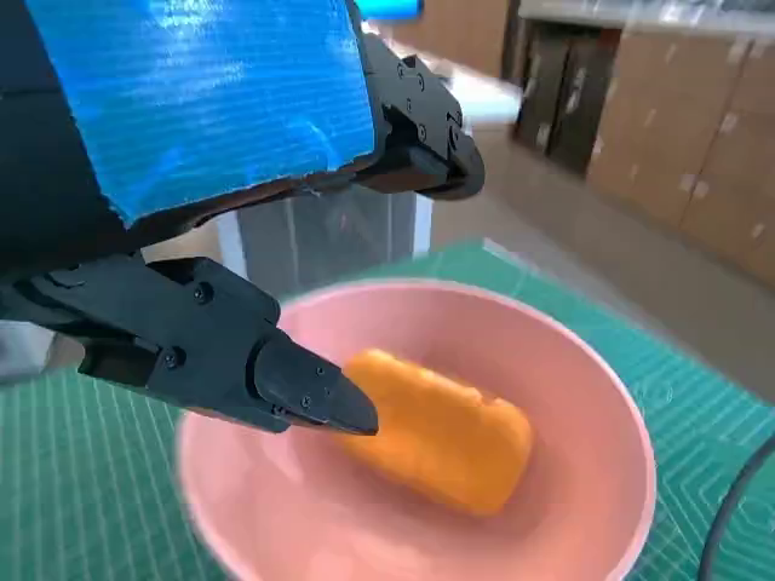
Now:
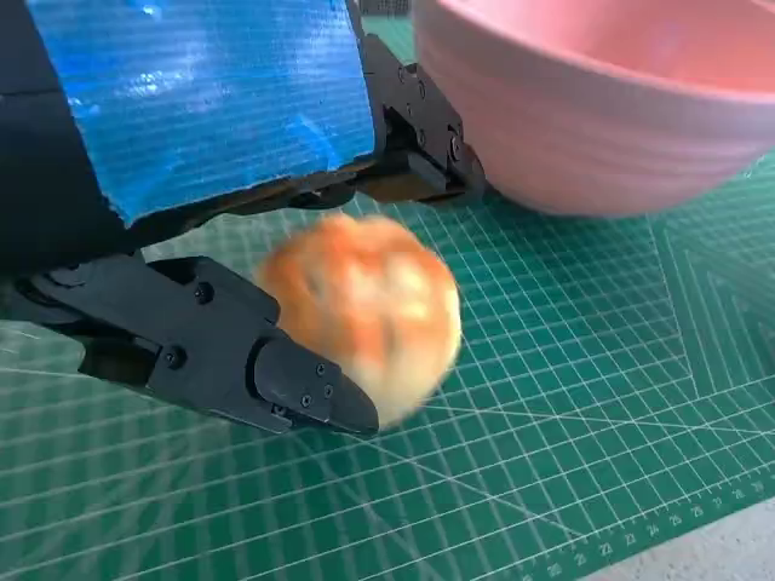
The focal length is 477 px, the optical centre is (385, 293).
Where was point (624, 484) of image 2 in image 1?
out of view
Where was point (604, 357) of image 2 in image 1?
out of view
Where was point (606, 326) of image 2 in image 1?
out of view
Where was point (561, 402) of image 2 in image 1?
out of view
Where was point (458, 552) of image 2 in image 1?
out of view
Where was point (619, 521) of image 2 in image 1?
out of view
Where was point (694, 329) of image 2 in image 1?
out of view
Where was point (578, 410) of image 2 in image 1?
out of view
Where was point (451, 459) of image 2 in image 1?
out of view
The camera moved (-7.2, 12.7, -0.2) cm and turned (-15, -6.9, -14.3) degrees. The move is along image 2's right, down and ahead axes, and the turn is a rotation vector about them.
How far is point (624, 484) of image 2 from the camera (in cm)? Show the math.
In image 1: out of view, so can't triangulate
Estimated depth ≈ 16.7 cm
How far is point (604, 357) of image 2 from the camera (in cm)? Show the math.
In image 1: out of view, so can't triangulate
Estimated depth ≈ 20.4 cm
